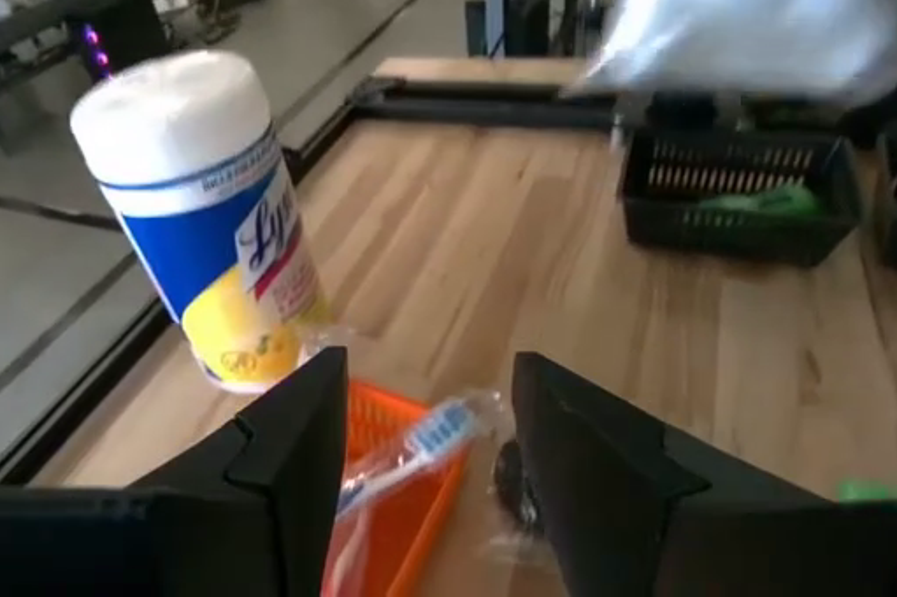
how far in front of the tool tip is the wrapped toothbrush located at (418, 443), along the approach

About 14.6 cm.

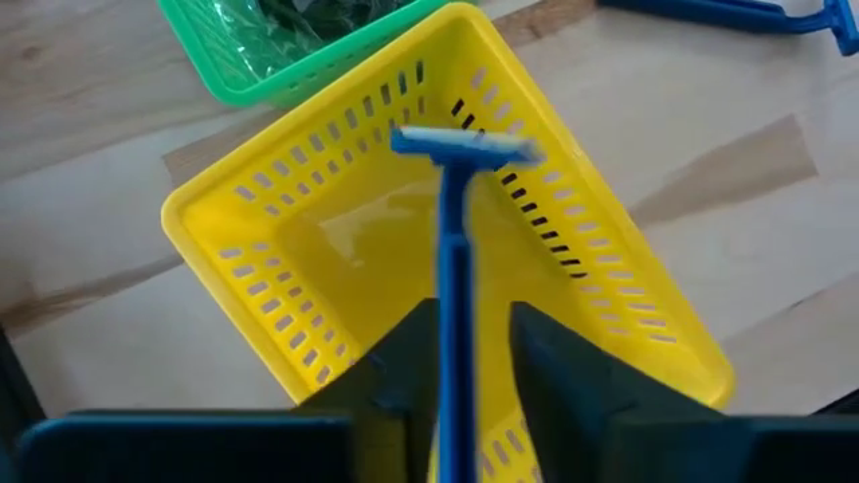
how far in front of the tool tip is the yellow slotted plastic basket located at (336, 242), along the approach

About 7.9 cm.

